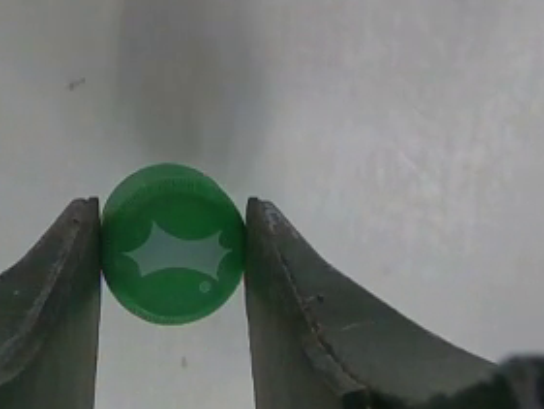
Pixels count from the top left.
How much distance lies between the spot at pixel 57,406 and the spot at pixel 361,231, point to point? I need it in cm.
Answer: roughly 9.5cm
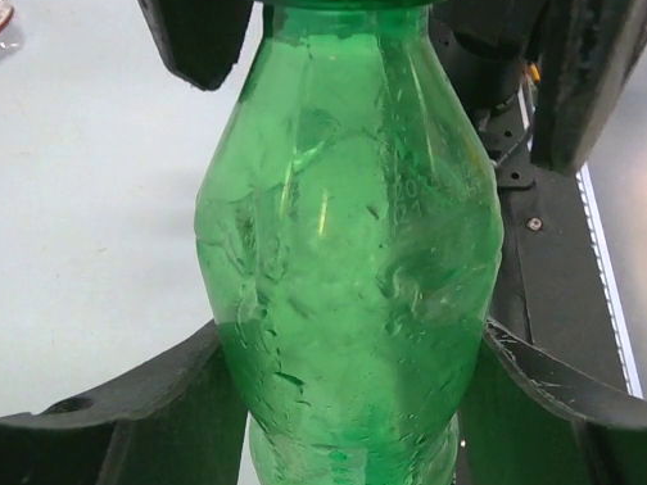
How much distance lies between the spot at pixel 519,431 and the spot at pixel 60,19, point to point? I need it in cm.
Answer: roughly 54.5cm
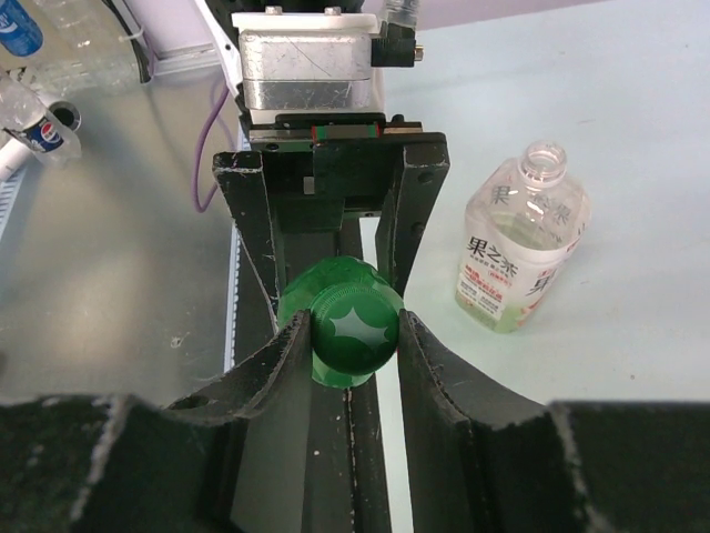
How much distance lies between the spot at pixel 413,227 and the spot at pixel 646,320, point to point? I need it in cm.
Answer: roughly 35.2cm
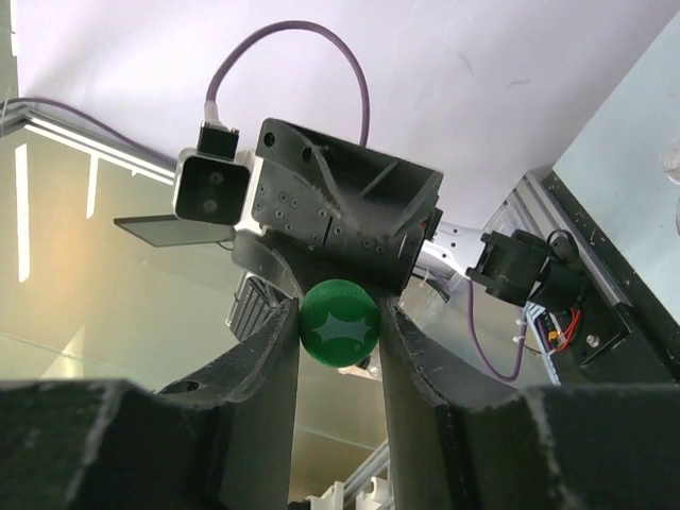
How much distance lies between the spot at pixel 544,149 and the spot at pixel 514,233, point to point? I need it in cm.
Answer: roughly 31.6cm
